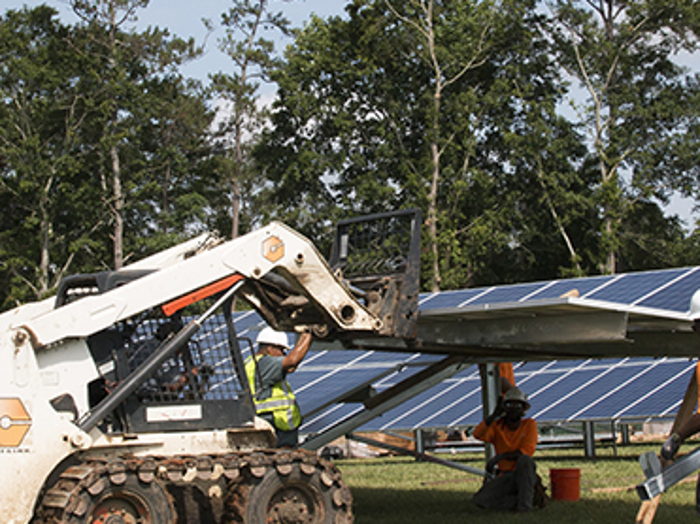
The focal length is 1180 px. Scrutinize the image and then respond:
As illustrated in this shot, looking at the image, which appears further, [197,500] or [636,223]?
[636,223]

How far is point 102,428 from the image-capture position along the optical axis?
934 cm

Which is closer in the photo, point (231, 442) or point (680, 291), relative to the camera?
point (231, 442)

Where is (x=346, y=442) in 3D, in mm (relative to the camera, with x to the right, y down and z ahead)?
(-78, 4097, 27006)

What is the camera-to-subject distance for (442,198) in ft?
154

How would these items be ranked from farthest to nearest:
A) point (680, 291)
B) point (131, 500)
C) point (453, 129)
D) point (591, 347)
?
point (453, 129) > point (680, 291) > point (591, 347) > point (131, 500)

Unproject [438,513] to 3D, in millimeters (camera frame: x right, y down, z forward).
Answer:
(1039, 2940, 13819)

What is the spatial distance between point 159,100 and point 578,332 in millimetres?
42712

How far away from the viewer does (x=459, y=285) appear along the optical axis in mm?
44693

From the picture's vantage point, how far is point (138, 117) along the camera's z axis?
50340 mm

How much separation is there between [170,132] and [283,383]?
42.3 metres

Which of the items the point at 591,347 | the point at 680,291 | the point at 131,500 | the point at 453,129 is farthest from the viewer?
the point at 453,129

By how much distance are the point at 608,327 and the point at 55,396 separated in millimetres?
4399

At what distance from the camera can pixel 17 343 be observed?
8.83m

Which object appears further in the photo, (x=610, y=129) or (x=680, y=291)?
(x=610, y=129)

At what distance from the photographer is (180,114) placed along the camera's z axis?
51211 mm

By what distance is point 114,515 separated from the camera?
349 inches

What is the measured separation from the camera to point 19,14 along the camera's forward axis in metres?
52.6

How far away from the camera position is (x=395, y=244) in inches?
428

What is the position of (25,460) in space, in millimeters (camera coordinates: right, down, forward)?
(-2349, 1441, 8748)

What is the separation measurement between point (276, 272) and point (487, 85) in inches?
1580

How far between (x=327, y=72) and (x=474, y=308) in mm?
39343

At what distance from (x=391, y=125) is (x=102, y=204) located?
1250 centimetres
